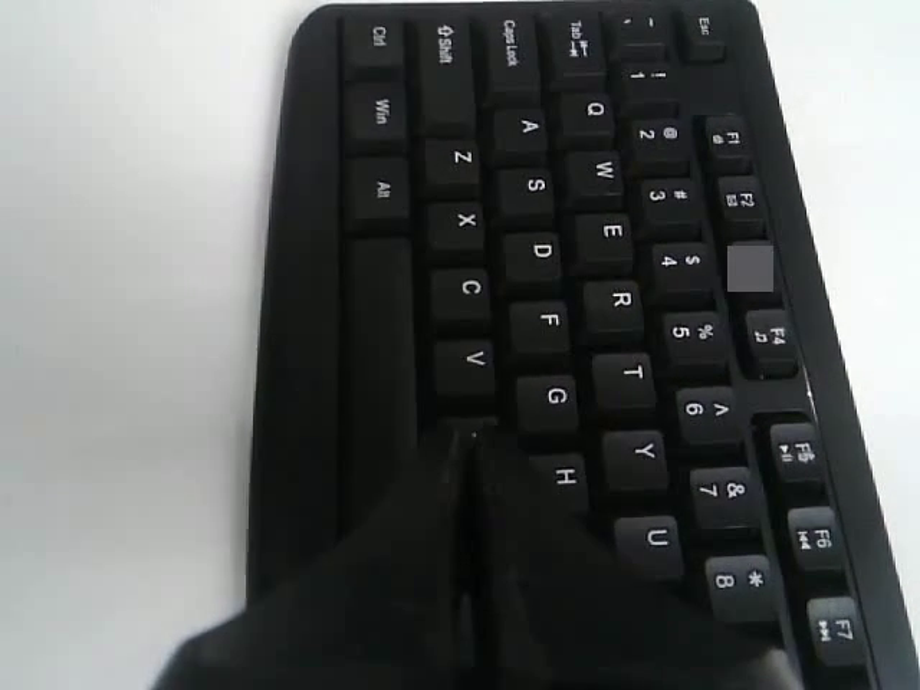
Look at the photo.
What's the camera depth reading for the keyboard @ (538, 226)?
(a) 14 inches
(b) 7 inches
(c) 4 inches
b
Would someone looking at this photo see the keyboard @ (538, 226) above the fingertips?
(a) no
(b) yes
b
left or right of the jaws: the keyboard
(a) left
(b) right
b
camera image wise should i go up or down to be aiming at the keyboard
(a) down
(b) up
b
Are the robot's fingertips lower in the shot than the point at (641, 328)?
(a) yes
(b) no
a
